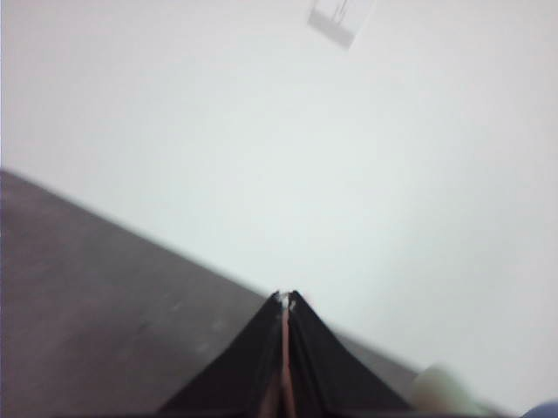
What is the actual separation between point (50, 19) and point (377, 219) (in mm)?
657

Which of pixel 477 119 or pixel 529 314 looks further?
pixel 529 314

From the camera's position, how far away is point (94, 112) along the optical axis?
0.675 meters

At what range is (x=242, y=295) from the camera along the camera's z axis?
727mm

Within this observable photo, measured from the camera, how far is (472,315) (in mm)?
823

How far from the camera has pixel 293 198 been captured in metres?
0.739

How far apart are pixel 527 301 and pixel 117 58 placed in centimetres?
91.1

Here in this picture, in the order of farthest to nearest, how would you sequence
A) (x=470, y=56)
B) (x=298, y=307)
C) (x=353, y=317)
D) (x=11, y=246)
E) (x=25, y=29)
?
(x=353, y=317) → (x=470, y=56) → (x=25, y=29) → (x=11, y=246) → (x=298, y=307)

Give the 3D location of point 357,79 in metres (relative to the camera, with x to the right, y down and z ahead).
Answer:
(0.128, -0.231, 0.704)

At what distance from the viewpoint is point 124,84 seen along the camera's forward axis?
67.0cm

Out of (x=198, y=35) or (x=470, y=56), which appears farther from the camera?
(x=470, y=56)

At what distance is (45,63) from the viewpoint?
651mm

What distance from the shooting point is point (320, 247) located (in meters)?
0.764

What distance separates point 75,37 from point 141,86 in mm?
125

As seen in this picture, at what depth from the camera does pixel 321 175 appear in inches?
28.93

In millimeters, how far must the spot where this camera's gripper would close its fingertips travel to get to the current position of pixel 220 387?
51

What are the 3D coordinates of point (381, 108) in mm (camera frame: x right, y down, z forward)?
(174, -184, 718)

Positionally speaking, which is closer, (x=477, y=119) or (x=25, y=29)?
(x=25, y=29)

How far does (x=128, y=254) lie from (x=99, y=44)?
1.143 ft

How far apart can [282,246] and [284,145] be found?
0.192m

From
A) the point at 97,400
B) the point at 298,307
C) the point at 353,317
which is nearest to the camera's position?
the point at 298,307

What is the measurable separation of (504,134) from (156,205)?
2.166 ft

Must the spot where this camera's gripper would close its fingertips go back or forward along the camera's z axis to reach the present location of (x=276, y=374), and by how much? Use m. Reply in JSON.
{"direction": "back", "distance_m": 0.021}

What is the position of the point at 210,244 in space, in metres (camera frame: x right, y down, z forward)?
(-0.140, 0.065, 0.740)

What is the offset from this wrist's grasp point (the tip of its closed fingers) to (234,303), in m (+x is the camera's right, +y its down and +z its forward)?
(-0.088, 0.132, 0.558)

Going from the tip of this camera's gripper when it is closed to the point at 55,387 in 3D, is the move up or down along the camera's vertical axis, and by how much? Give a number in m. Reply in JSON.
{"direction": "down", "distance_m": 0.119}

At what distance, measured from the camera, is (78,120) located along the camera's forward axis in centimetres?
67.5
